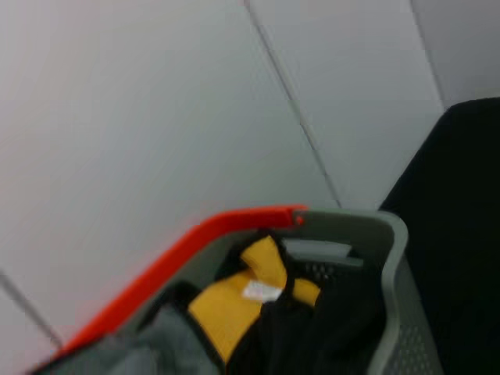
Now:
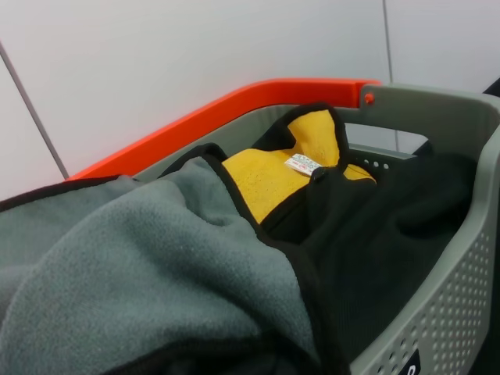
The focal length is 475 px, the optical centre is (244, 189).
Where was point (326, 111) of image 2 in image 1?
[269, 237]
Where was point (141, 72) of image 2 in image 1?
[110, 240]
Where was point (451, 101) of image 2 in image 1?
[360, 220]
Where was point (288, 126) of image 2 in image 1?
[240, 256]
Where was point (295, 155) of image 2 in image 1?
[250, 282]
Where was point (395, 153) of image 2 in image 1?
[335, 257]
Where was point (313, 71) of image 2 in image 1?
[256, 191]
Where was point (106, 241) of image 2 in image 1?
out of view
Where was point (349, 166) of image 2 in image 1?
[297, 281]
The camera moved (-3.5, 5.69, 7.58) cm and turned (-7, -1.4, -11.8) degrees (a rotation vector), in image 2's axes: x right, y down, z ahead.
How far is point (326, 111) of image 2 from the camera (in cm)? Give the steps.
Match in image 1: (269, 237)
Lens distortion: small
With the camera's turn undone = (269, 237) rotated by (7, 1.4, 11.8) degrees = (276, 185)
Disparity in y = 185 - 111 = 74 px
Pixels from centre = 185 - 189 = -4 px
Depth = (focal length × move down - pixels from centre × move ahead) / disparity = (475 × 5.69 - (-4) × 7.58) / 74 = (2702.75 - (-30.32)) / 74 = 2733.07 / 74 = 36.9 cm
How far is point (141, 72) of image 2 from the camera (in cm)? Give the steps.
Match in image 1: (110, 240)
Lens distortion: small
With the camera's turn undone = (110, 240) rotated by (7, 1.4, 11.8) degrees = (121, 155)
Disparity in y = 155 - 72 = 83 px
Pixels from centre = 155 - 189 = -34 px
Depth = (focal length × move down - pixels from centre × move ahead) / disparity = (475 × 5.69 - (-34) × 7.58) / 83 = (2702.75 - (-257.72)) / 83 = 2960.47 / 83 = 35.7 cm
